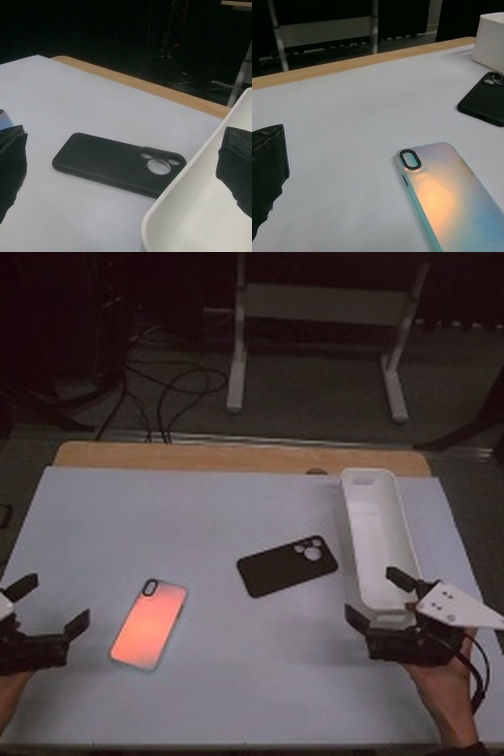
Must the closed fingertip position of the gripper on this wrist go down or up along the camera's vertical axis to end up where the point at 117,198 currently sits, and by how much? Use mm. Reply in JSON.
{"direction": "down", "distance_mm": 75}

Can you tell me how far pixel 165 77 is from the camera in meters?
1.996

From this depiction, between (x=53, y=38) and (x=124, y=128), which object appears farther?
(x=53, y=38)

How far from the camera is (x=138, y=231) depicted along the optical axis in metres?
0.229

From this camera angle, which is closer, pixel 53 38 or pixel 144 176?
pixel 144 176

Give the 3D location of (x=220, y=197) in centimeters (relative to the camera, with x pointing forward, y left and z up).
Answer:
(27.6, -10.8, -8.2)

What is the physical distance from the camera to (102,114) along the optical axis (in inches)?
16.04

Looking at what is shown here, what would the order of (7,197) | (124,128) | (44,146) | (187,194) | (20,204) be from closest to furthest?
(7,197) < (187,194) < (20,204) < (44,146) < (124,128)

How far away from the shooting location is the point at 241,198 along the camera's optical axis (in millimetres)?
87

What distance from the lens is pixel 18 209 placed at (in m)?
0.233

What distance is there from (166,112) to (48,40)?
123.1cm

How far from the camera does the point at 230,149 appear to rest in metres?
0.091

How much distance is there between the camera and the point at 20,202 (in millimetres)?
240

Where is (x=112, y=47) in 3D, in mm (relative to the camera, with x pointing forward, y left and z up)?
(1622, 97, 558)

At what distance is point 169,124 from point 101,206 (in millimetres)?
202

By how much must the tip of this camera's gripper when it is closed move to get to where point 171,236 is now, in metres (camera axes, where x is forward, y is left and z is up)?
(0.110, -0.048, -0.097)

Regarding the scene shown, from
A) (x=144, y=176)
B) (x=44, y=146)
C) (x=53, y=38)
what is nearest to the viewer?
(x=144, y=176)

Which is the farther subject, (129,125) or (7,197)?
(129,125)

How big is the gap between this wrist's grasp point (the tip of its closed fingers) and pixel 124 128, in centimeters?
26.5

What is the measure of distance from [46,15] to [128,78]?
1010 mm

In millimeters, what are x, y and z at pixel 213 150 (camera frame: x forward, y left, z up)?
(233, -84, -24)

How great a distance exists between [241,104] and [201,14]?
5.622 feet

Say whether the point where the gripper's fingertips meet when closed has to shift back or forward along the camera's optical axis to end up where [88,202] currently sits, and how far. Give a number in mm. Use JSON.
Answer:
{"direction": "forward", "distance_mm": 138}

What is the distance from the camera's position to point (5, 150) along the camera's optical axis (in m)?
0.074

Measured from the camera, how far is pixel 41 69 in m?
0.569

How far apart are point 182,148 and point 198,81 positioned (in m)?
1.617

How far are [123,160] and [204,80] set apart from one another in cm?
163.0
